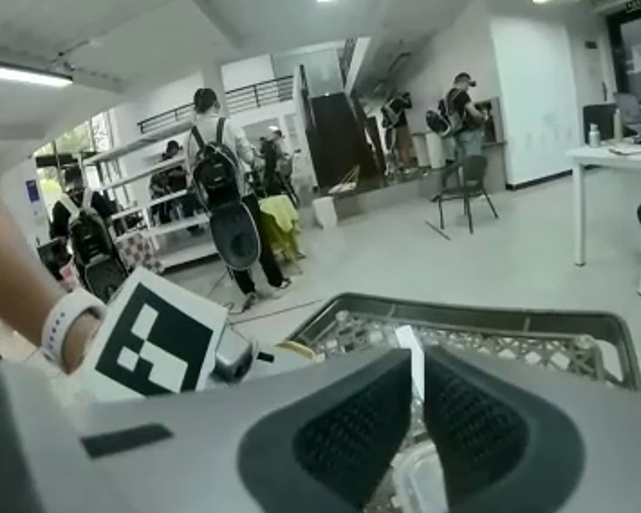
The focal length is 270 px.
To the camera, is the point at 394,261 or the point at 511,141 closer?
the point at 394,261

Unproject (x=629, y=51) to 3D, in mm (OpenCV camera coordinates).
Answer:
(4530, -3130, 1632)

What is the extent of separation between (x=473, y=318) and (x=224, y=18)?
3.867m

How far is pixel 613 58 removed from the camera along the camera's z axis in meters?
1.958

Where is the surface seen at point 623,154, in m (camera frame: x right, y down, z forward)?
(1.333, -0.426, 0.667)

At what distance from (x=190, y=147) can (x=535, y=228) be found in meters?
2.816

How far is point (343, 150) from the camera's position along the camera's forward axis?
639.8cm

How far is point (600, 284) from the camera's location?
3.313 feet

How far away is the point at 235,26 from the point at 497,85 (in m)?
3.476

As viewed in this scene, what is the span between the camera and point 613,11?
1.505 m

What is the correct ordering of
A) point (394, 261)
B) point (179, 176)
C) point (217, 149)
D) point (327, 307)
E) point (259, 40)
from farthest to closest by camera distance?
point (179, 176) > point (259, 40) > point (394, 261) > point (217, 149) > point (327, 307)

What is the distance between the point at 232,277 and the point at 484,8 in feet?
14.548

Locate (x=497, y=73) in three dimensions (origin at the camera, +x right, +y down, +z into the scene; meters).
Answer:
(2.088, -2.302, 2.415)

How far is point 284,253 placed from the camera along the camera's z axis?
277.3 cm

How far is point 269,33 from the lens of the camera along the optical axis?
3162 mm

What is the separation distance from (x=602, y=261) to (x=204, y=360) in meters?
2.053

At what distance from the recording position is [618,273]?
38.78 inches

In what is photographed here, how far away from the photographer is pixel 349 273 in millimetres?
2319

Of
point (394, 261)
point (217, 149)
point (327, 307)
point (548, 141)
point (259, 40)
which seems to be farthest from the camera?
point (259, 40)

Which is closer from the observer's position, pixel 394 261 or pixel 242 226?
pixel 242 226

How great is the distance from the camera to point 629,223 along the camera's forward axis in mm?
1250

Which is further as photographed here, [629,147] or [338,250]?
[338,250]

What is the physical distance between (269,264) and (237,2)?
279.5 cm
